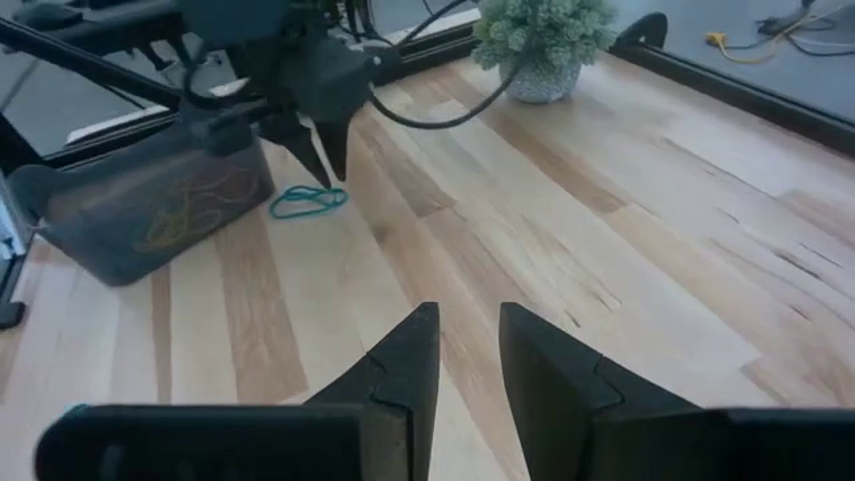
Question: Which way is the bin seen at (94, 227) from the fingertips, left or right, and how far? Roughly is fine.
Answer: 28 cm to the left

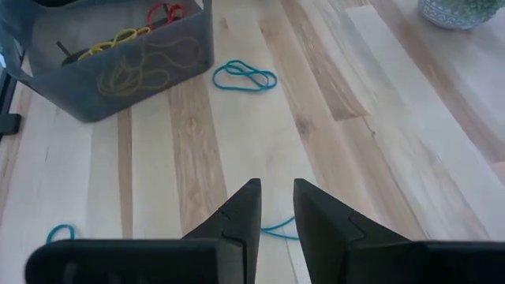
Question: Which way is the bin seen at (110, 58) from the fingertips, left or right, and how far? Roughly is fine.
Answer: 15 cm to the left

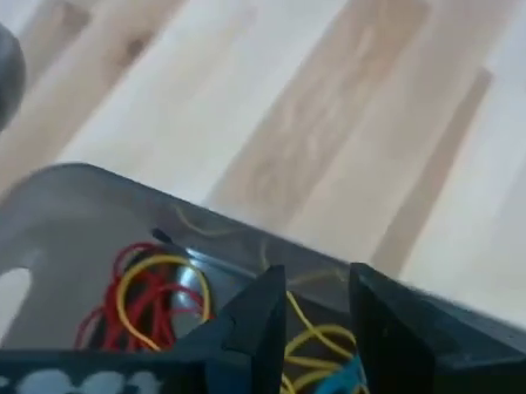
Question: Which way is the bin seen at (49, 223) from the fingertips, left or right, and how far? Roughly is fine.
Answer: 14 cm to the left

